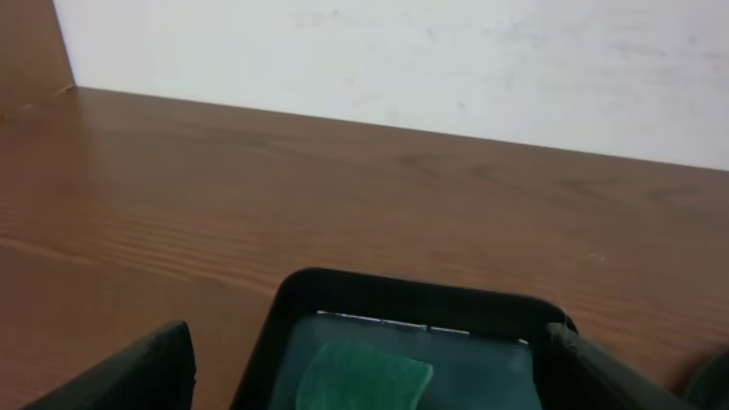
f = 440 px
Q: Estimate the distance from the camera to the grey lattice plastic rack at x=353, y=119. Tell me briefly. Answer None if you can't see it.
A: None
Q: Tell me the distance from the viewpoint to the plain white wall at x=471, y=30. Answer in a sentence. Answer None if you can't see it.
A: From where the picture was taken, the plain white wall at x=471, y=30 is about 51.2 cm away.
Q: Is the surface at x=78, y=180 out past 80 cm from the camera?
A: nope
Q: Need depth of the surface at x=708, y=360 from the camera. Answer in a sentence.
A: The image puts the surface at x=708, y=360 at a depth of 30.5 cm.
